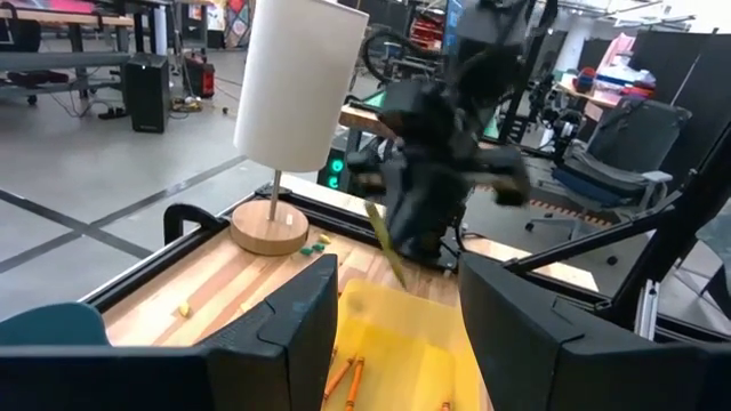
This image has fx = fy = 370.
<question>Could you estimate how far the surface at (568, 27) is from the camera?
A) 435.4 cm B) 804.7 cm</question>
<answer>A</answer>
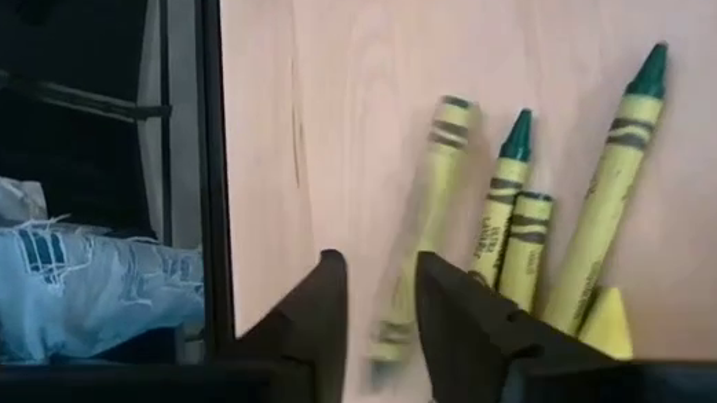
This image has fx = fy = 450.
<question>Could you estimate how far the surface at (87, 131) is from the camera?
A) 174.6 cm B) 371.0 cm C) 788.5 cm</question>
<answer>A</answer>
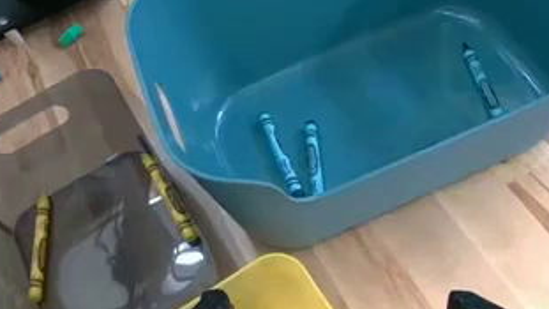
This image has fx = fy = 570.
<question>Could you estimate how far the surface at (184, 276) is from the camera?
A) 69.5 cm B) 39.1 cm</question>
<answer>B</answer>
